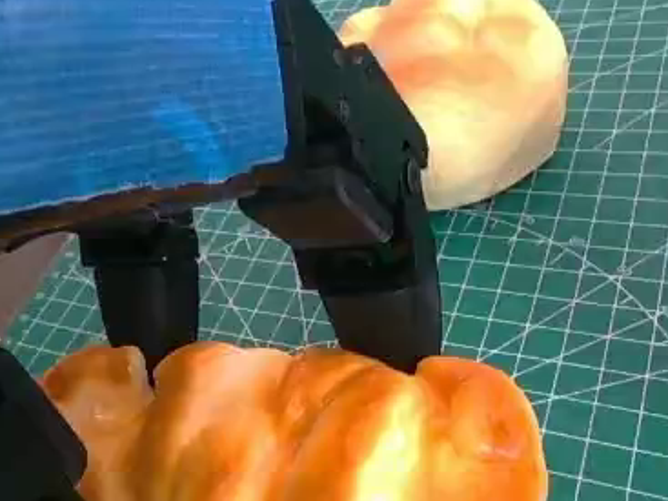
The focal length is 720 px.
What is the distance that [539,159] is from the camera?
21.6 cm

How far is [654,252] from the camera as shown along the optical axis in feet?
0.633

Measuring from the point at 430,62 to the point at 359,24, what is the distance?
0.037m

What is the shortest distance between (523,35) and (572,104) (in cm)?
4.8

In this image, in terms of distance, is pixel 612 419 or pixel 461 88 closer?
pixel 612 419

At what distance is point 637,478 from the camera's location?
15.3 cm

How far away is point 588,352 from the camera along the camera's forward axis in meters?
0.177

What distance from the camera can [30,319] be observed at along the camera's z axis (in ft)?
0.768

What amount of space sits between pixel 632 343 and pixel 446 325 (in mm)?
45

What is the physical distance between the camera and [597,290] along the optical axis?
0.189 m

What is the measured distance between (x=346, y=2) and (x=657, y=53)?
13.5 cm

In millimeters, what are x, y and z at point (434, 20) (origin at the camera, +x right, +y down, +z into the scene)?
(27, -63, 205)

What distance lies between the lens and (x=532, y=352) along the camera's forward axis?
0.593 feet

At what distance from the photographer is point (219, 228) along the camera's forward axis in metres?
0.243

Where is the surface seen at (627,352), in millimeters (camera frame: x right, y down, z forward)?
(70, 25, 175)

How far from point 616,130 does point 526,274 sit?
0.205 ft

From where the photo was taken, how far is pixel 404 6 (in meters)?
0.215

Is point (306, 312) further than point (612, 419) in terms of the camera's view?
Yes

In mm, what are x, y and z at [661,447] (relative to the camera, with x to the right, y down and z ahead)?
(70, 43, 157)

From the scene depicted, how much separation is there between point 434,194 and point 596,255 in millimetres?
47
